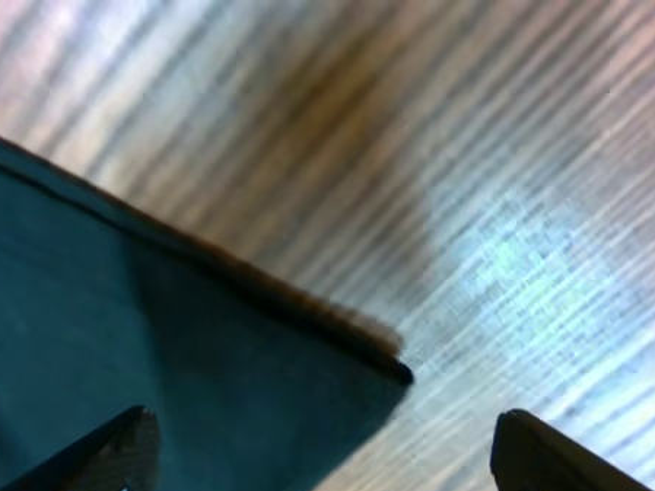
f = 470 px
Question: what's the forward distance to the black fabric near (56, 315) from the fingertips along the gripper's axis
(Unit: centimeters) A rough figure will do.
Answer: Looking down the gripper's axis, the fingertips are behind the black fabric near (56, 315) by 3 cm.

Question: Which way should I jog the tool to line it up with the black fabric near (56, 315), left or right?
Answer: Horizontally, the black fabric near (56, 315) is offset from the gripper to the left.

